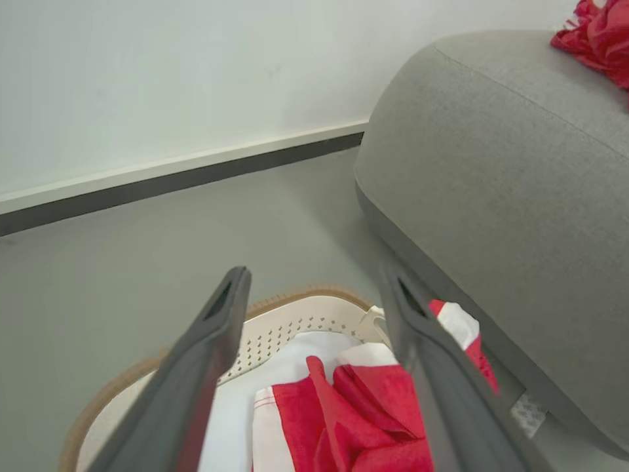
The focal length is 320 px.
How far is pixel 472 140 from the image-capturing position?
367mm

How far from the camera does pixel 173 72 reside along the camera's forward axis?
471 mm

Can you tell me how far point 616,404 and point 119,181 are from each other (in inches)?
28.20

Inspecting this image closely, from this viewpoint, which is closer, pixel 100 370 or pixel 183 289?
pixel 100 370

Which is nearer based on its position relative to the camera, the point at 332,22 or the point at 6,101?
the point at 6,101

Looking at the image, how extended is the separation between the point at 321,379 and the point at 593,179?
12.63 inches

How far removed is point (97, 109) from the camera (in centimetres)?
44.2

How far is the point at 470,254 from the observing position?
402 millimetres

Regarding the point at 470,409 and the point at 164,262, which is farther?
the point at 164,262

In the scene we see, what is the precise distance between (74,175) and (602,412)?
75.5 centimetres

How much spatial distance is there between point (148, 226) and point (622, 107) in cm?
63.6

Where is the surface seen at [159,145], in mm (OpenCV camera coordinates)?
(-258, -152, 531)

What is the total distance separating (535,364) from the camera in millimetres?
381

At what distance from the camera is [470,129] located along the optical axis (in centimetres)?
36.9

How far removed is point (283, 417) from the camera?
31.1 cm

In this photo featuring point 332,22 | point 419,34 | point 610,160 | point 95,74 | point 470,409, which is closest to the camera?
point 470,409

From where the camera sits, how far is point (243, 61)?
520 millimetres

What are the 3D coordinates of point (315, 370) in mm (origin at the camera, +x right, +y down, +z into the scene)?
(1, 140, 326)

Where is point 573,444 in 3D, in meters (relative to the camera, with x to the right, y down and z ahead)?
(0.358, 0.287, 0.416)

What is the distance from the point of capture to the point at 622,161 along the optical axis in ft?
0.944

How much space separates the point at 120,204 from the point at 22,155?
154 millimetres

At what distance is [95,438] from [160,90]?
1.486ft

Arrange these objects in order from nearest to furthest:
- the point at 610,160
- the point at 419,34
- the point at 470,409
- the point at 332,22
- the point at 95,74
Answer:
the point at 470,409
the point at 610,160
the point at 95,74
the point at 332,22
the point at 419,34
